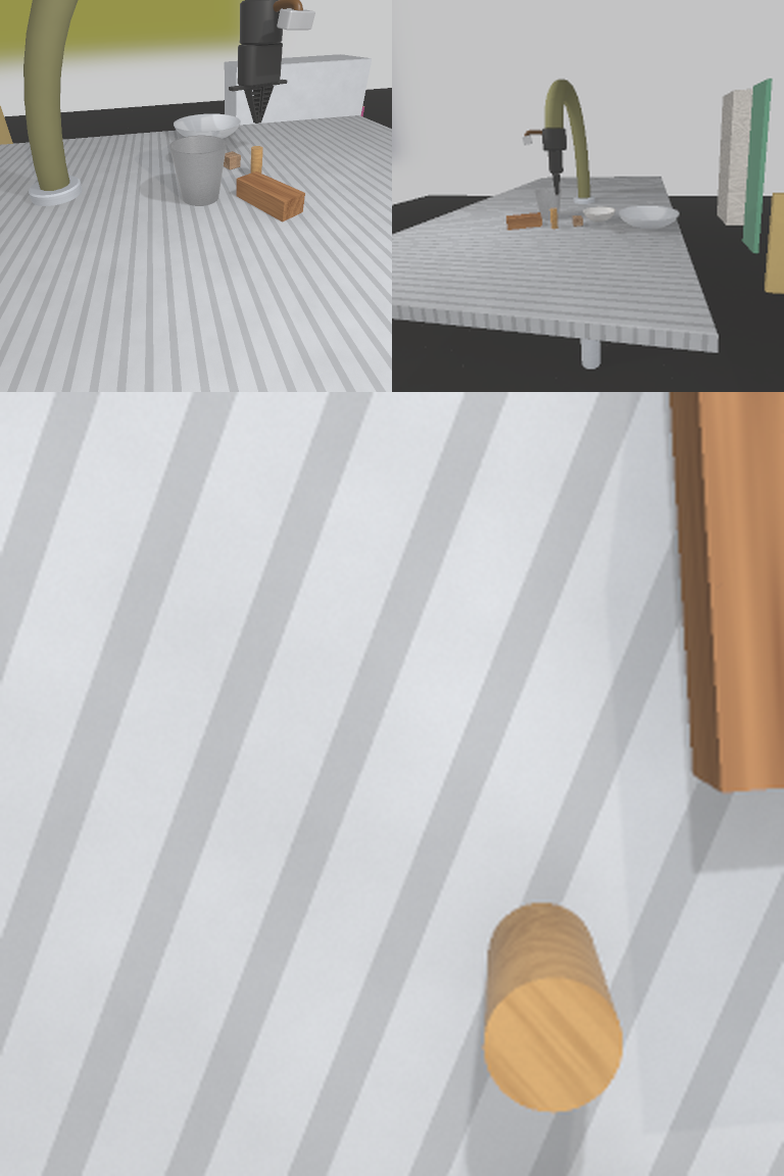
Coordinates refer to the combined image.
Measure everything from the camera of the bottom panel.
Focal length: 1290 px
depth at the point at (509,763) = 0.25 m
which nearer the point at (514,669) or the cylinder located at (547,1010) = the cylinder located at (547,1010)
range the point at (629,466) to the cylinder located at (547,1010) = 0.11 m
